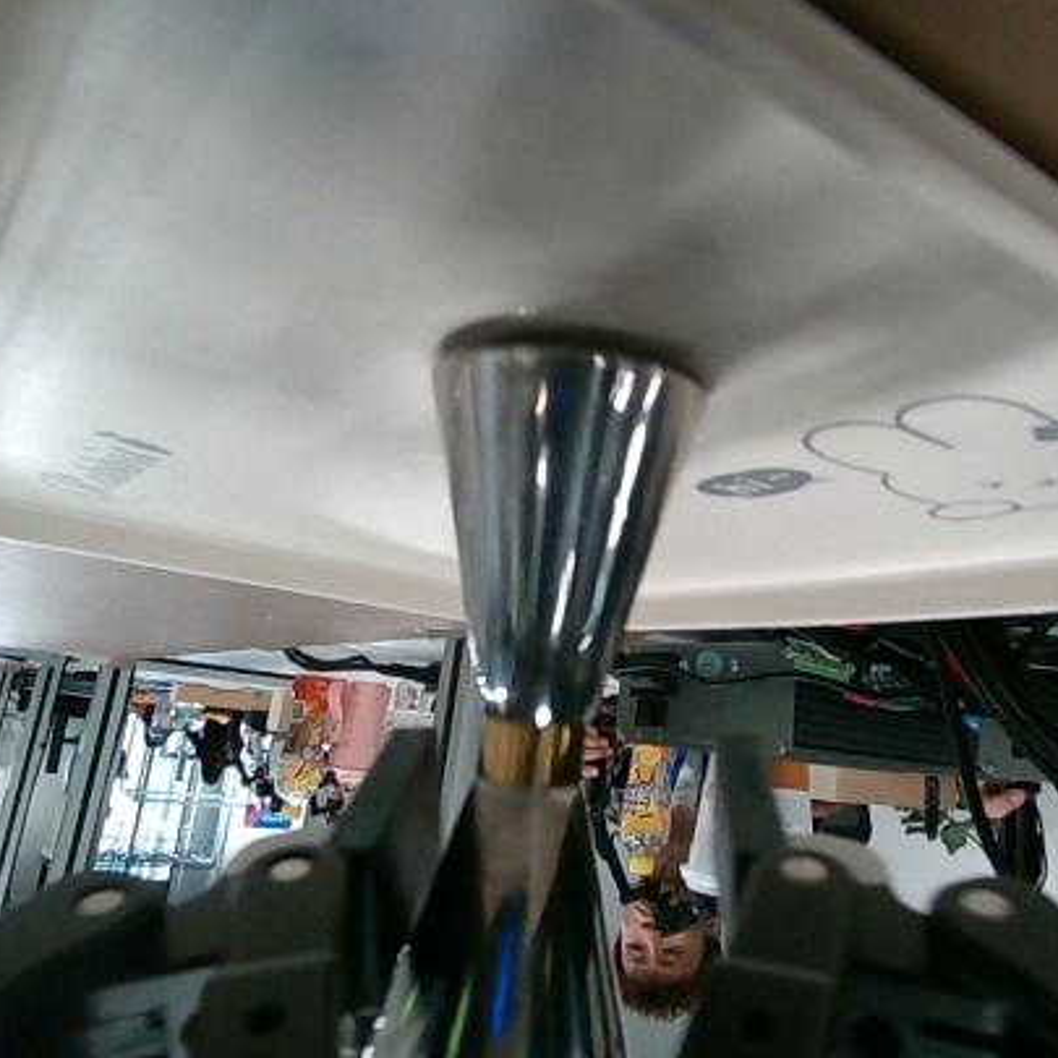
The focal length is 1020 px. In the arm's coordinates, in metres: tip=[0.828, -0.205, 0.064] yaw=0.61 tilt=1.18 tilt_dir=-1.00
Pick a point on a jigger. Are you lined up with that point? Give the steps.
Jigger: pixel (565, 429)
Going straight down, the gripper lands at: (606, 452)
Error right in the image ≈ -0.002 m
Error up in the image ≈ 0.051 m
Image right, in the arm's axes = (cos(yaw), sin(yaw)) = (cos(0.61), sin(0.61)) = (0.820, 0.573)
Image up, in the arm's axes = (-sin(yaw), cos(yaw)) = (-0.573, 0.820)
Move = error right × image right + error up × image up = -0.002 × (0.820, 0.573) + 0.051 × (-0.573, 0.820) = (-0.031, 0.041) m
Goal = tip + move = (0.828, -0.205) + (-0.031, 0.041) = (0.797, -0.164) m
Length of the move = √((-0.031)² + 0.041²) = 0.051 m
Lined up (within 0.02 m)? 0.051 ≥ 0.02, so no
